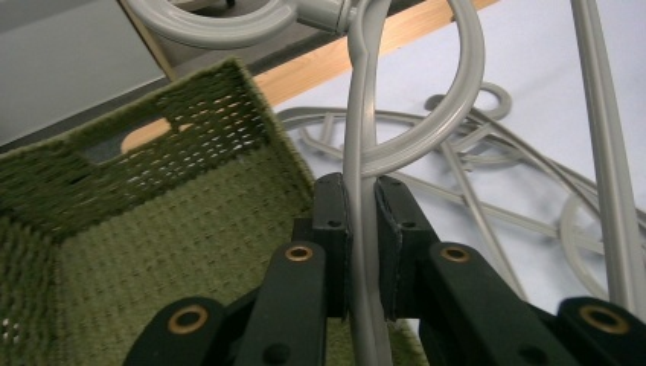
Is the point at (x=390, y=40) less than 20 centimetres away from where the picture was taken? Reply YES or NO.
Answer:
NO.
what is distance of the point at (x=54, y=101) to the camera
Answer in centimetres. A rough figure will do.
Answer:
119 centimetres.
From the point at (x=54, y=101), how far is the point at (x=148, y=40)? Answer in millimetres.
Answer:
Approximately 403 millimetres.
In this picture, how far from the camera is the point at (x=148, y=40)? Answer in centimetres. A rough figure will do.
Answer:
Roughly 125 centimetres from the viewpoint.
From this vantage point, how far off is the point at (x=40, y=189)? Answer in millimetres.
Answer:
Maybe 302 millimetres.
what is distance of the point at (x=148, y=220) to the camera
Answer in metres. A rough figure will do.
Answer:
That's 0.35 metres.
